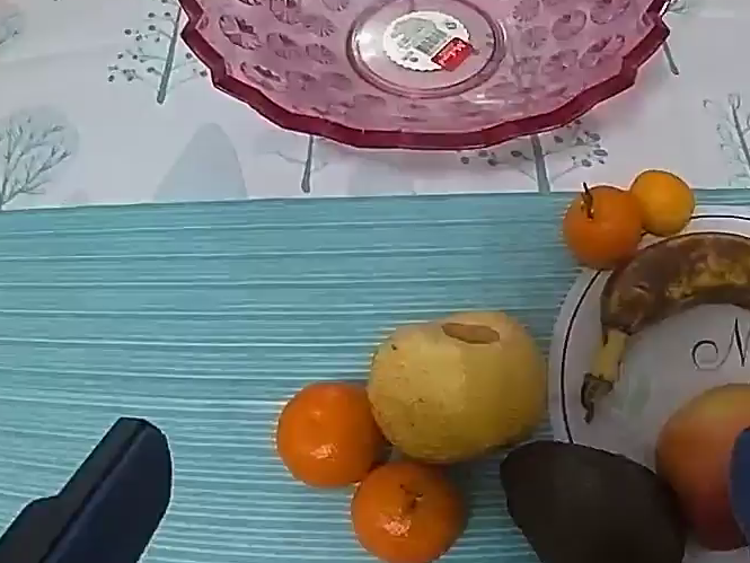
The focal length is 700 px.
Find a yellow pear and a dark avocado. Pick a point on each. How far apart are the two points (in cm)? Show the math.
Yellow pear: pixel (460, 383), depth: about 24.8 cm
Dark avocado: pixel (605, 525), depth: about 23.6 cm
Gap across the image: about 7.6 cm
Depth gap = 24.8 - 23.6 = 1.2 cm
Distance = sqrt(gap across the image^2 + depth gap^2) = sqrt(7.6^2 + 1.2^2) = 7.7 cm
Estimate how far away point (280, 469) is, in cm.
29.4
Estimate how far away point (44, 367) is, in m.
0.32
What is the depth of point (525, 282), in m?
0.34
